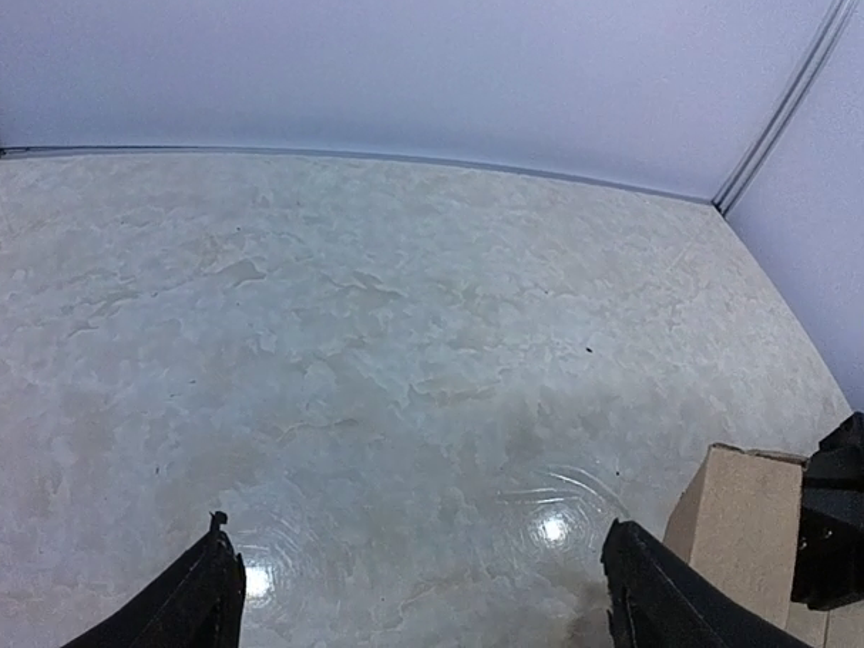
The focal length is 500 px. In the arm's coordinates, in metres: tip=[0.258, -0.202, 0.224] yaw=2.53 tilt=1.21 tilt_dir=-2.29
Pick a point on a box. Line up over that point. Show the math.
Box: pixel (735, 519)
Going straight down, the gripper lands at: (324, 635)
Offset right in the picture ≈ 0.143 m
Offset up in the picture ≈ 0.019 m
Picture right, in the arm's axes = (cos(yaw), sin(yaw)) = (cos(2.53), sin(2.53)) = (-0.819, 0.574)
Picture up, in the arm's axes = (-sin(yaw), cos(yaw)) = (-0.574, -0.819)
Move = offset right × picture right + offset up × picture up = 0.143 × (-0.819, 0.574) + 0.019 × (-0.574, -0.819) = (-0.128, 0.067) m
New position = tip + move = (0.258, -0.202) + (-0.128, 0.067) = (0.130, -0.135) m
Length of the move = √((-0.128)² + 0.067²) = 0.144 m
Lined up before the move (within 0.02 m)? 0.144 ≥ 0.02, so no
